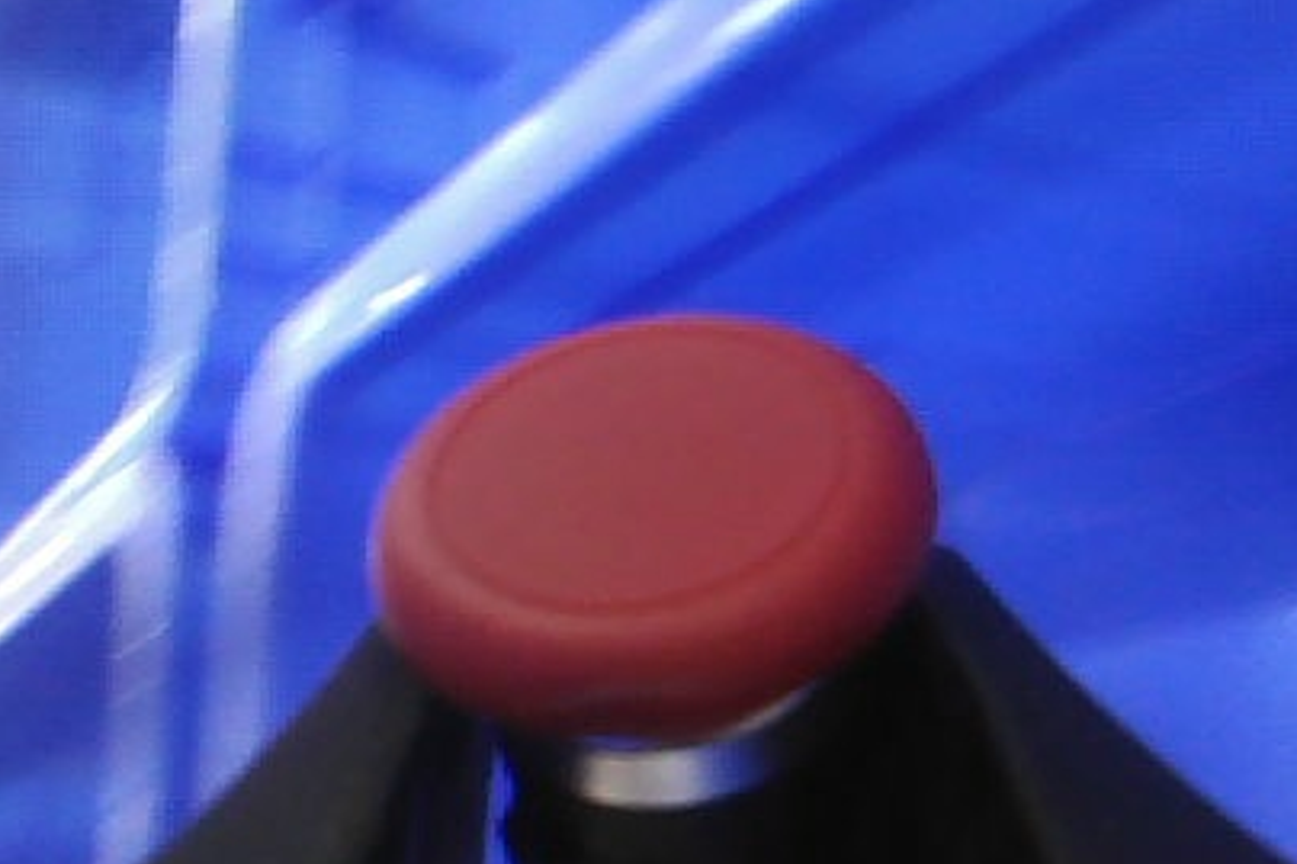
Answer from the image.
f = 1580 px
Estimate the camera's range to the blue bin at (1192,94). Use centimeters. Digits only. 20.3
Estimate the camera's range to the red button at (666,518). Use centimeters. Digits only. 9.1
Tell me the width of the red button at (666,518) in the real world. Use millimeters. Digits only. 33
